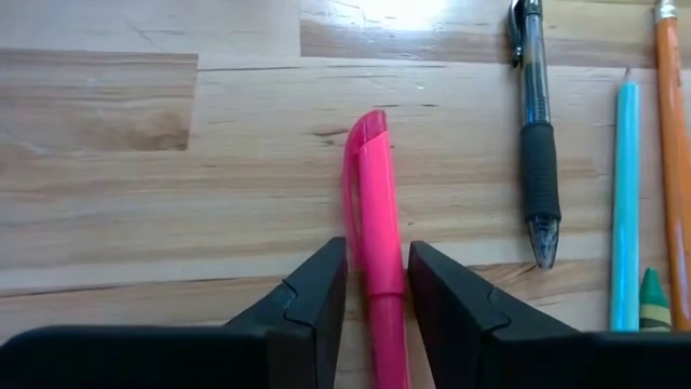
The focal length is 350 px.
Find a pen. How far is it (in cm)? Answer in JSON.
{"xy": [537, 141], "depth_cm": 11.6}
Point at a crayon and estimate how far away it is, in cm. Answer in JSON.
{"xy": [651, 300], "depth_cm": 11.0}
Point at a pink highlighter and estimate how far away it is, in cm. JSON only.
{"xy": [374, 233], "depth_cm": 9.6}
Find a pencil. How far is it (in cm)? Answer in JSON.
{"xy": [674, 151], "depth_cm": 12.4}
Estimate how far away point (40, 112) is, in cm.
10.4
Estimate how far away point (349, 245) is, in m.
0.099
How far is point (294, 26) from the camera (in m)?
0.127
